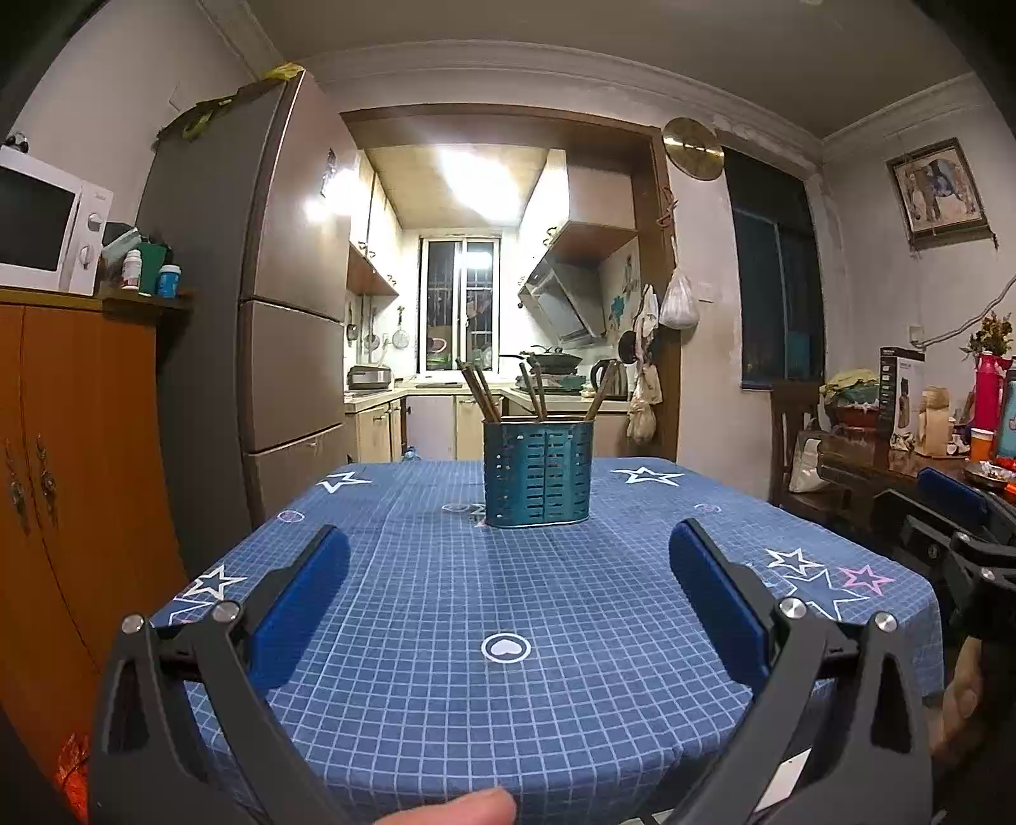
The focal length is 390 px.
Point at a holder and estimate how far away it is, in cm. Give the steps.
Pixel: (538, 473)
Edge pixels: (484, 473), (590, 473)
Size in pixels = 590 - 484 = 106 px
Actual size ~ 14.2 cm
Depth = focal length * actual size / size in pixels = 390 * 14.2 / 106 = 52.2 cm
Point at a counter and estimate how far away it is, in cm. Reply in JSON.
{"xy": [572, 635], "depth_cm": 27.1}
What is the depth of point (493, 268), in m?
3.617
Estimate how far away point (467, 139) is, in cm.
150.5
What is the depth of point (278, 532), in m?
0.437
